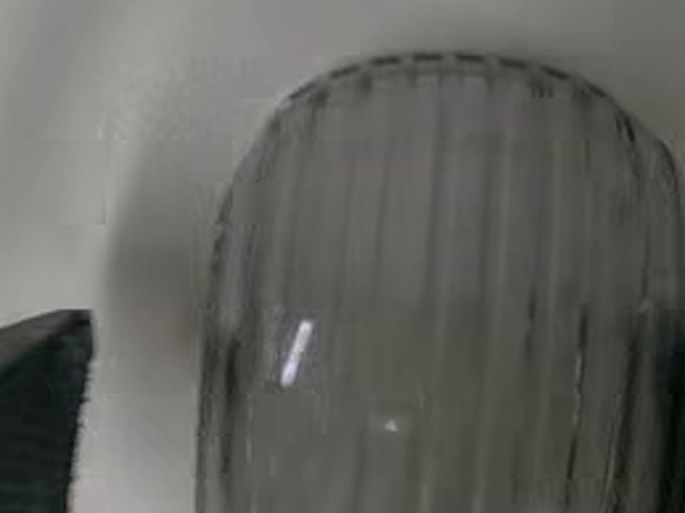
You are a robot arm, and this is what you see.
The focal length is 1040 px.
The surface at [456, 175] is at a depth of nine centimetres.
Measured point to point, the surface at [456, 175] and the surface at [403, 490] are three centimetres apart.
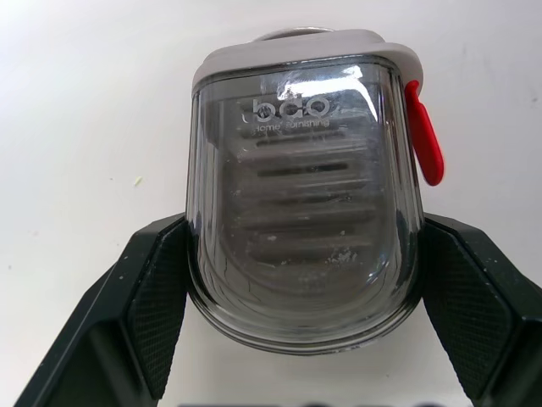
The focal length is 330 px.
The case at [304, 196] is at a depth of nine centimetres.
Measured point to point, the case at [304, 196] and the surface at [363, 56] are four centimetres apart.
